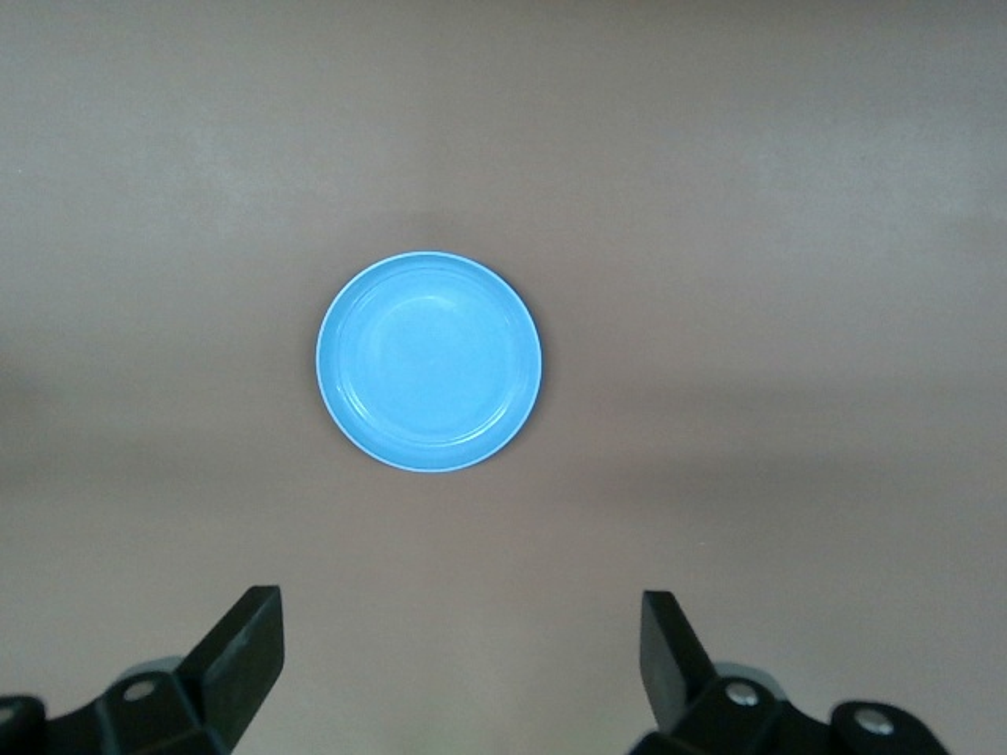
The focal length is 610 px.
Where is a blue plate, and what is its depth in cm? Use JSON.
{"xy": [428, 354], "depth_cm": 55.7}
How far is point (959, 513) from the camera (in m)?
0.599
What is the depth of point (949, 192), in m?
0.541
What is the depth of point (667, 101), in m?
0.523
